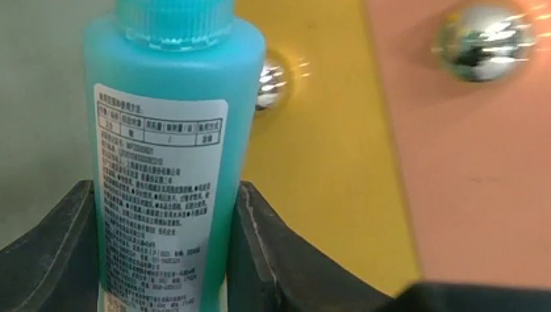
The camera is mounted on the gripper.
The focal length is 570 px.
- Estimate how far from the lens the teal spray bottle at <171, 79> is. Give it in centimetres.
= 9.1
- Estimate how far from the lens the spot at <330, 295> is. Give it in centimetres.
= 8.0
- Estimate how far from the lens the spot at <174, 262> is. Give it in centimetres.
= 11.5
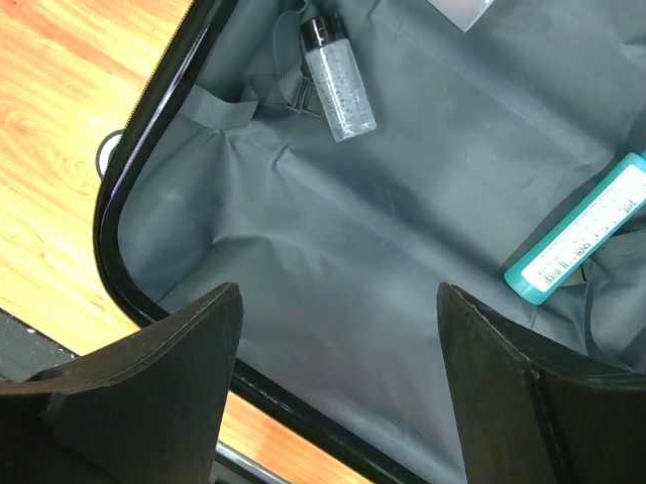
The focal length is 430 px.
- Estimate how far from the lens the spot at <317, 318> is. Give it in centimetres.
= 36.5
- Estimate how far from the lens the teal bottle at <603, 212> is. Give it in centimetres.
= 30.7
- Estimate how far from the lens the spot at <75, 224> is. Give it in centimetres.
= 41.7
